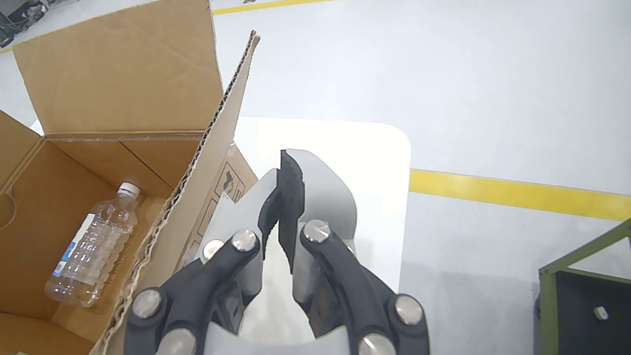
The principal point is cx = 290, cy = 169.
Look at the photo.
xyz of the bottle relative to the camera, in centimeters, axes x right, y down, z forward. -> -26.8, 13.7, 35.1
